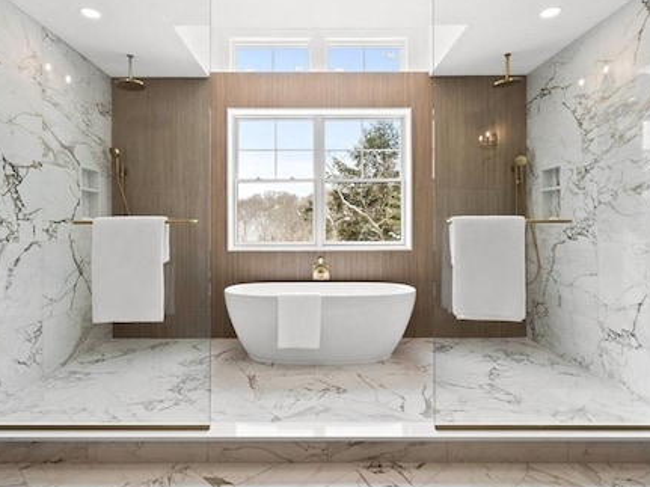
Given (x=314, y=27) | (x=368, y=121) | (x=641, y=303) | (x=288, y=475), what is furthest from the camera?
(x=368, y=121)

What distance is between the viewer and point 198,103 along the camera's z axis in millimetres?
2467

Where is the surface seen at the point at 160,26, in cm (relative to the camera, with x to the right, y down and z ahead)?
(-82, -109, 240)

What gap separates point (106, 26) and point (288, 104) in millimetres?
1978

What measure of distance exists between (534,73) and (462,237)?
887 millimetres

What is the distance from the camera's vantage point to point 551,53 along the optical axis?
2.40 m

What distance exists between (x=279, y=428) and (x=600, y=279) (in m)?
1.81

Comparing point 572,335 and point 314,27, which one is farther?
point 314,27

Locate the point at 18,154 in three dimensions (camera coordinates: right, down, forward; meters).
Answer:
(-1.47, -0.43, 2.30)

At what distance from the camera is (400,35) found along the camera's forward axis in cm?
362

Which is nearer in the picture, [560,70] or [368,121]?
[560,70]

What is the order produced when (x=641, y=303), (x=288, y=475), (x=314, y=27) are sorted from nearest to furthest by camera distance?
(x=288, y=475), (x=641, y=303), (x=314, y=27)

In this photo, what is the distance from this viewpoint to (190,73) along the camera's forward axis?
97.0 inches

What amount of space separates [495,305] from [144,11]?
228cm

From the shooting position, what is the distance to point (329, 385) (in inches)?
123

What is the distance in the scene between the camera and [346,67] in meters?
4.15

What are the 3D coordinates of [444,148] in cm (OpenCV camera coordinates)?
(60, -48, 245)

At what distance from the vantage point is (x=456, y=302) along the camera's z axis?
2451 mm

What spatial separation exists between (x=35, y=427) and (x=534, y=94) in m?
2.91

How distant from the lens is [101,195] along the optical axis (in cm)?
233

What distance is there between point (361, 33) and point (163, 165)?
2031 mm

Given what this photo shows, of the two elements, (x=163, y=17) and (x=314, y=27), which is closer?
(x=163, y=17)

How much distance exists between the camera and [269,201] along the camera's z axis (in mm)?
4325
